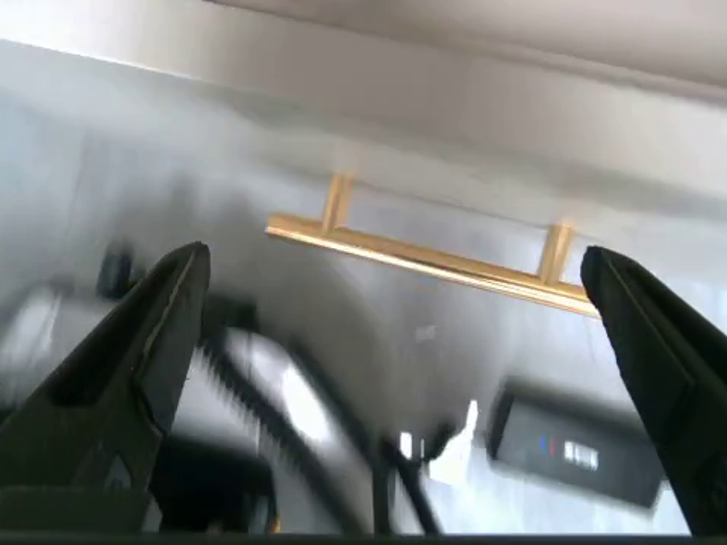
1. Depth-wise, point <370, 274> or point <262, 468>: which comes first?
Point <262, 468> is in front.
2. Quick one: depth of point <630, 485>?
Close to 609 mm.
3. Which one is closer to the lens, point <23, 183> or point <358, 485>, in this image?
point <358, 485>
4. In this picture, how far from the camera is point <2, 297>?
Maybe 764 mm.
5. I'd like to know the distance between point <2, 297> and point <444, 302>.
Looks like 680 mm.
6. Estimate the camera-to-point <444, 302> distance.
Roughly 661 mm.
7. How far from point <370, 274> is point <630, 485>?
That's roughly 420 mm.
